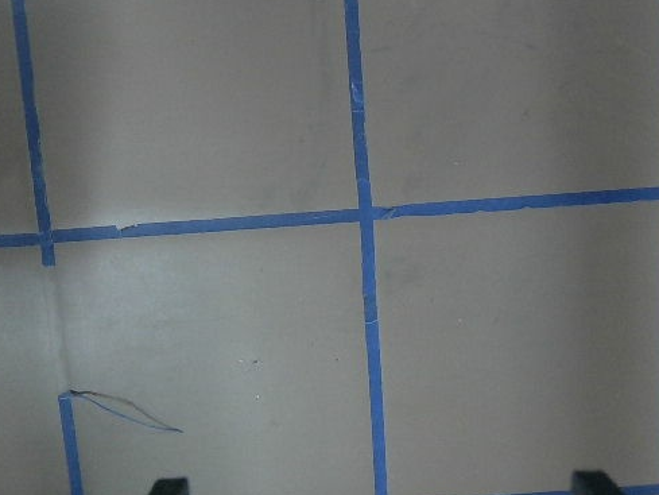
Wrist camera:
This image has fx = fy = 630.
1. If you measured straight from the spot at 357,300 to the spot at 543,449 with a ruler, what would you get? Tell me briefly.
Best guess: 7.7 inches.
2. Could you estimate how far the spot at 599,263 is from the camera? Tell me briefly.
Looks like 19.1 inches.
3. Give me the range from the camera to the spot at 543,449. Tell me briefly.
Approximately 19.8 inches.
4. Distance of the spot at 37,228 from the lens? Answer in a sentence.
It's 18.9 inches away.
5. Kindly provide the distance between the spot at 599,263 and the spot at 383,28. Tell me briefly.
About 9.5 inches, straight-line.
